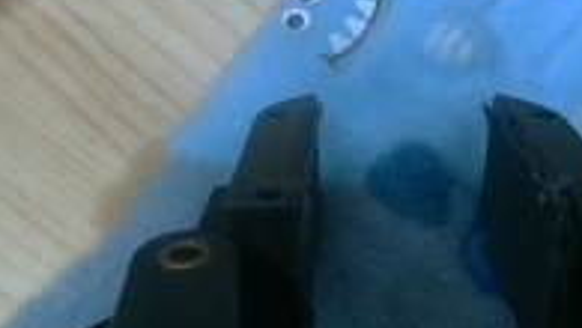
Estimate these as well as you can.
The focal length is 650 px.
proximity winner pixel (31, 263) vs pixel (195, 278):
Pixel (195, 278)
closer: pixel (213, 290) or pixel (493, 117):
Pixel (213, 290)
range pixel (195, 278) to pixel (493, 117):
5 centimetres
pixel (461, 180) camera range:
10 centimetres
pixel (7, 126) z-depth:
13 centimetres
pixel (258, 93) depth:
11 centimetres
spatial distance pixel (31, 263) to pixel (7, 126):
3 centimetres
